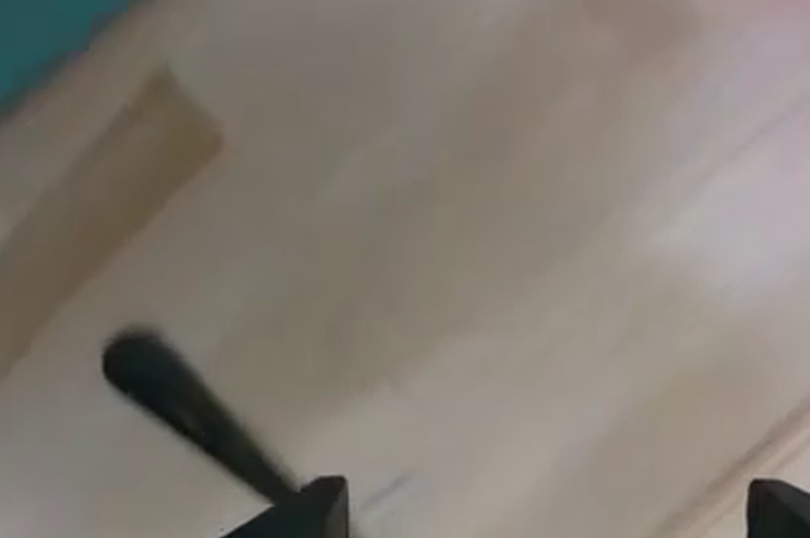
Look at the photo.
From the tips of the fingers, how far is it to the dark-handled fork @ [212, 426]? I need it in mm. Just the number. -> 115
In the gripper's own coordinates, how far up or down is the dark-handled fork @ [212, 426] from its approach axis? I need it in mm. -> down 23
